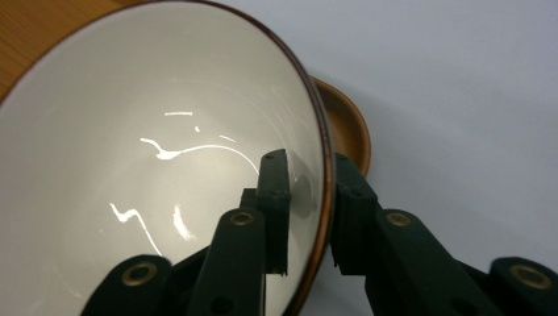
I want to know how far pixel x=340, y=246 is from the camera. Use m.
About 0.076 m

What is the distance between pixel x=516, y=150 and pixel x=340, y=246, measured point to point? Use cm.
About 10.2 cm

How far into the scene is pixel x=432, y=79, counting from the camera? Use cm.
About 13.5 cm

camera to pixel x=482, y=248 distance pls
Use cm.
About 11.6 cm

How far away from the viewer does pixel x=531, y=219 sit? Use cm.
About 11.6 cm

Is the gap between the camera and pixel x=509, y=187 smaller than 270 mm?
Yes

